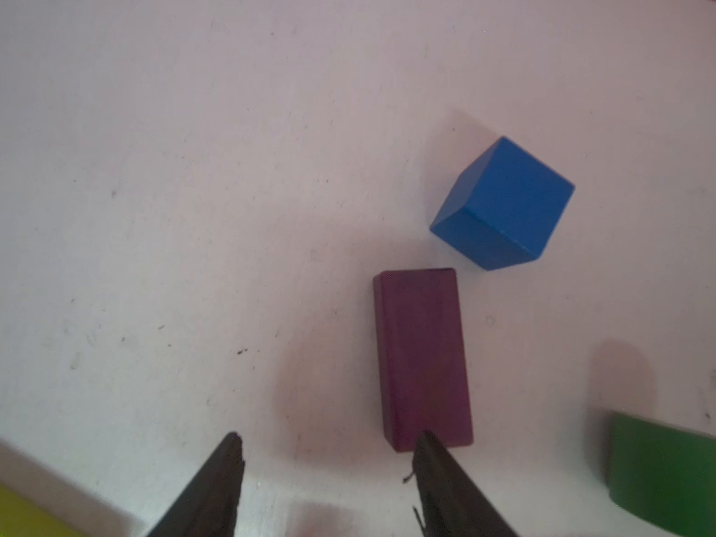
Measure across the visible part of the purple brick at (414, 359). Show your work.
Physical span ≈ 3.1 cm
Edges: (379, 363), (464, 354)
Span in pixels = √((464 − 379)² + (363 − 354)²) = 85 px
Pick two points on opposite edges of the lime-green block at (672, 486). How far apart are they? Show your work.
Physical span ≈ 3.1 cm
Edges: (662, 527), (686, 431)
Span in pixels = √((686 − 662)² + (527 − 431)²) = 99 px
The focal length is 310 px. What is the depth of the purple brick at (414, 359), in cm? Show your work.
Distance = focal length × physical span / span in pixels = 310 × 3.1 / 85 = 11.3 cm
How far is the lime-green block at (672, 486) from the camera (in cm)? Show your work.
Distance = focal length × physical span / span in pixels = 310 × 3.1 / 99 = 9.7 cm
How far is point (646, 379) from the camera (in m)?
0.132
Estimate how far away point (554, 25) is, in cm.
15.1
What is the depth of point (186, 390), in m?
0.120
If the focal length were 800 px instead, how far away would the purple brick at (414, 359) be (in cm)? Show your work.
Distance = focal length × physical span / span in pixels = 800 × 3.1 / 85 = 29.2 cm
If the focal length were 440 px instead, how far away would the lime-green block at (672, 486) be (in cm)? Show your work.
Distance = focal length × physical span / span in pixels = 440 × 3.1 / 99 = 13.8 cm
